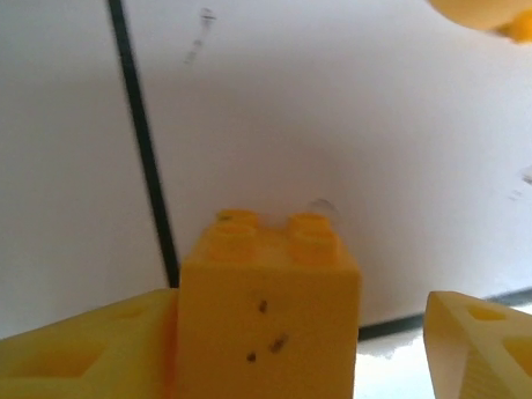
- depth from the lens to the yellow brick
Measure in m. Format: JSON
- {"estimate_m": 0.077}
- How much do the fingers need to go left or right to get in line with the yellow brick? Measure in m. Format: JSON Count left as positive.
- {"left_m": 0.007}
